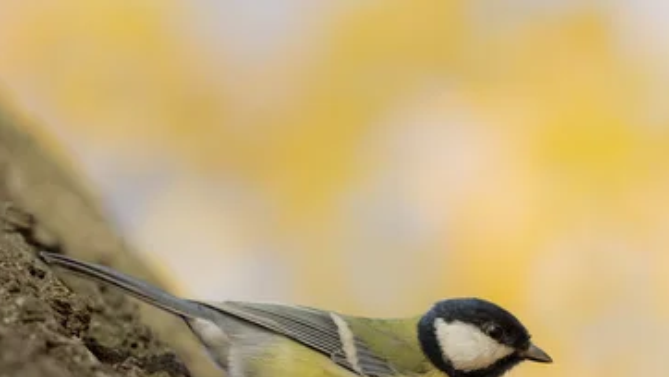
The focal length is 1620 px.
the bird at (x=340, y=366) camera distance = 42.5 cm.
the surface at (x=241, y=359) observed depth = 43.0 cm.
point-to-point distance the bird at (x=340, y=366)–the surface at (x=300, y=320) = 1.8 cm.
measured depth of the surface at (x=490, y=324) = 45.6 cm.
camera range to the surface at (x=318, y=357) = 42.5 cm.
depth reading for the surface at (x=300, y=320) = 43.2 cm.
